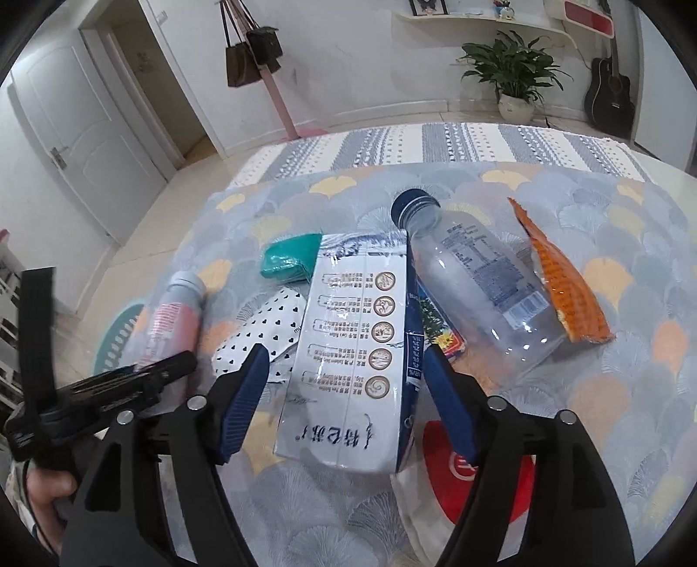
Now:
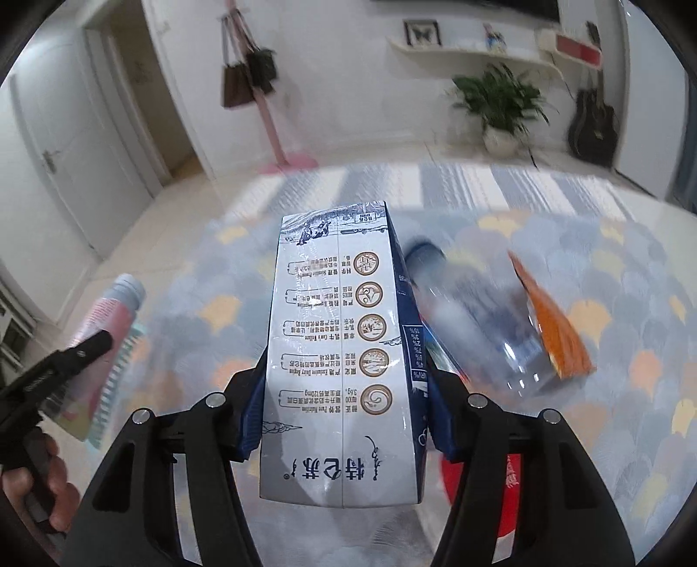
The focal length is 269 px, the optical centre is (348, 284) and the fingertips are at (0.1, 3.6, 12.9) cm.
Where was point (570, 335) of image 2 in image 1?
[584, 294]
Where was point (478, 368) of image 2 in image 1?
[475, 329]
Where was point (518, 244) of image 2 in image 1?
[526, 197]
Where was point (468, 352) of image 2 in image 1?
[464, 311]
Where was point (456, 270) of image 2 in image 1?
[453, 220]
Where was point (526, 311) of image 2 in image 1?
[531, 263]
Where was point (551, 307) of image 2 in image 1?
[561, 261]
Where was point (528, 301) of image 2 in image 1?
[532, 251]
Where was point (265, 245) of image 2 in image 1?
[262, 210]
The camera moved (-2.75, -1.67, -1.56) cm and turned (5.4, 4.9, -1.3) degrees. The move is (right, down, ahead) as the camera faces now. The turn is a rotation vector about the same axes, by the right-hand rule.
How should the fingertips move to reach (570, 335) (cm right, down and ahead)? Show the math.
In image 1: (584, 294)
Lens distortion: too large to triangulate
Estimated depth ≈ 14.5 cm
Right of the camera ≈ 16.4 cm
Down from the camera ≈ 3.8 cm
From the fingertips = (right, down, depth) - fingertips = (16.4, 3.8, 14.5) - (0.1, 3.6, 12.9) = (16.3, 0.2, 1.6) cm
Would closing now pinch that exact spot? no
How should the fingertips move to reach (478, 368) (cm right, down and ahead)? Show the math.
In image 1: (475, 329)
Lens distortion: too large to triangulate
Estimated depth ≈ 15.2 cm
Right of the camera ≈ 8.4 cm
Down from the camera ≈ 5.4 cm
From the fingertips = (right, down, depth) - fingertips = (8.4, 5.4, 15.2) - (0.1, 3.6, 12.9) = (8.3, 1.8, 2.3) cm
Would closing now pinch that exact spot? no
